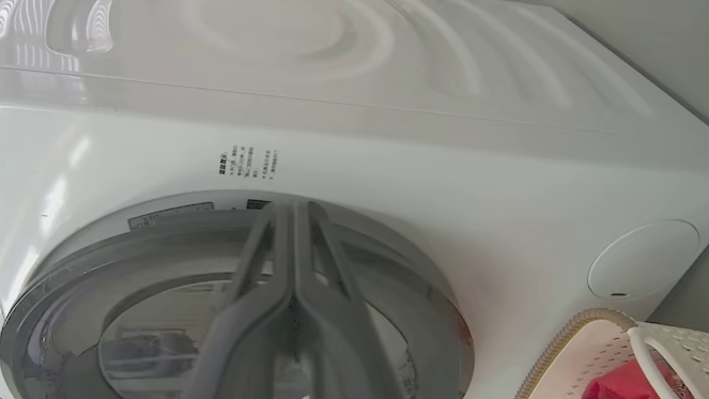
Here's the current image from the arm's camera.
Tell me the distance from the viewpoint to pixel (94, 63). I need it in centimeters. About 44.5 cm.
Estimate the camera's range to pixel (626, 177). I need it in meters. About 0.483 m.
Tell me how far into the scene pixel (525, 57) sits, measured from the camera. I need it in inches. About 25.8 in.
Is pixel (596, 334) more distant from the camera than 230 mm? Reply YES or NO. YES.
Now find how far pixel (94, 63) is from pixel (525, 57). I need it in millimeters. About 486 mm.
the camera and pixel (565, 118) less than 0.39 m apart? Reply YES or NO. NO.
